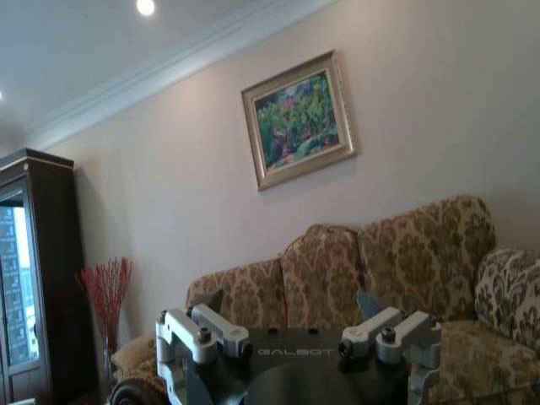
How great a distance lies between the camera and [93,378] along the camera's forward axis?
244.8 cm

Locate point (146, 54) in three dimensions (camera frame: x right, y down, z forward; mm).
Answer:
(-1137, -1021, 2434)

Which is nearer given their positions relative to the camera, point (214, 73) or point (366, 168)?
point (366, 168)

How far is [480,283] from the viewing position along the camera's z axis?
4.806ft

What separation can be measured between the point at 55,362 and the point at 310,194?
2.253 metres

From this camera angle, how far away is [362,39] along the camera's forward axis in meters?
2.123

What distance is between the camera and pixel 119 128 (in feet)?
8.567

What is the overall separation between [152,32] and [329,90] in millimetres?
1493

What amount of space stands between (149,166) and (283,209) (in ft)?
4.228

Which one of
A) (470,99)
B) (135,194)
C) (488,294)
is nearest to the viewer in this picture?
(488,294)

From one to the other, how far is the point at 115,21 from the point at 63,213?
1.379 m

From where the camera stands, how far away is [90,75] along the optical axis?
2.459 m

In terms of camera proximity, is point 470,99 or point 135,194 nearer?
point 470,99

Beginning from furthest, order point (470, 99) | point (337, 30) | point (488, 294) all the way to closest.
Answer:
point (337, 30) > point (470, 99) > point (488, 294)

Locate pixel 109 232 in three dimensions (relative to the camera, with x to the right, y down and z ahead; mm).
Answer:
(-1540, 181, 2552)

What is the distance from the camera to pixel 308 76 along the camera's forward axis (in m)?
2.176

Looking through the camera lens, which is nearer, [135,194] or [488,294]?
[488,294]

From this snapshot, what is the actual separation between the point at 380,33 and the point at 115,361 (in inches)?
105.05

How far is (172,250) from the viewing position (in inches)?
93.64

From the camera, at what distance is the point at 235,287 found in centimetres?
191.3

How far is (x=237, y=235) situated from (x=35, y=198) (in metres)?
1.704

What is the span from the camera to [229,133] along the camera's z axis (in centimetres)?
233.3

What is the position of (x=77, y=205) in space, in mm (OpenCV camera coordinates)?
(-1901, -9, 2629)
